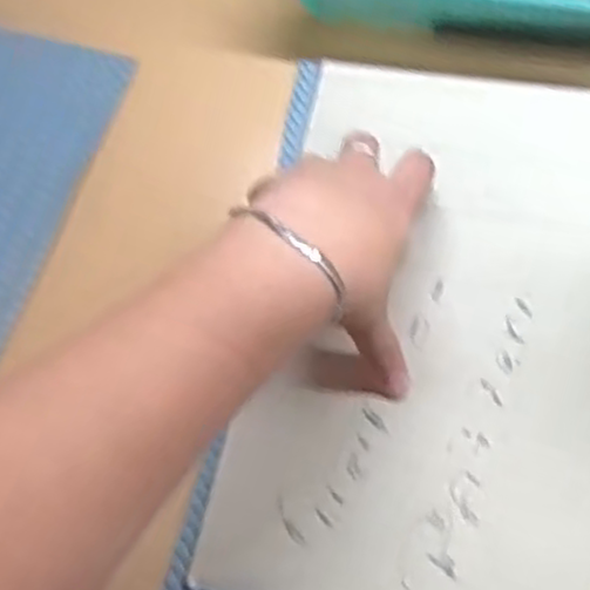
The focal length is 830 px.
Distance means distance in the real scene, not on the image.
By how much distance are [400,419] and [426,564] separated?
68mm

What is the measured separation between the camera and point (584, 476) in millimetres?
380

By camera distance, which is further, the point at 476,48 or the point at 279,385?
the point at 476,48

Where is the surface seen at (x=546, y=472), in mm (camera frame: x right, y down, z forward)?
(119, 84, 385)

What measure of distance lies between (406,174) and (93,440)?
0.20 m

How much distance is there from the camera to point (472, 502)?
1.263 ft

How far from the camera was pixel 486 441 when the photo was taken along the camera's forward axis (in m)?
0.40

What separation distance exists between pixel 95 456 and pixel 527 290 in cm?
24.2

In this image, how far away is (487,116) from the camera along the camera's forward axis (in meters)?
0.46

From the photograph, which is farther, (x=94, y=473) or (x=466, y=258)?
(x=466, y=258)

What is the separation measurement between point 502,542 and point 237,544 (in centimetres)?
12.1

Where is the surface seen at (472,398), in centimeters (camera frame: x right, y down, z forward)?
(8.8, 5.1, 40.3)

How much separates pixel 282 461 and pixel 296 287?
13.2cm

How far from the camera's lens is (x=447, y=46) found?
0.50m

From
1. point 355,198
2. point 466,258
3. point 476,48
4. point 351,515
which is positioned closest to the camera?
point 355,198

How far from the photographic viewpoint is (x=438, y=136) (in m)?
0.46

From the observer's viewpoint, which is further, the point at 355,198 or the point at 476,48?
the point at 476,48

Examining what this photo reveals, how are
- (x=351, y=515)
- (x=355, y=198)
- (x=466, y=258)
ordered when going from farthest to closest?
(x=466, y=258), (x=351, y=515), (x=355, y=198)

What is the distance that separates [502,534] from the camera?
377 millimetres

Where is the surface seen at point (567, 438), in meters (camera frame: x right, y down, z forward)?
(0.131, 0.069, 0.389)

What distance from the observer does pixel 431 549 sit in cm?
37.9

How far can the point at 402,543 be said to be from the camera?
381 millimetres

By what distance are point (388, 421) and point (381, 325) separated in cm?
5.0
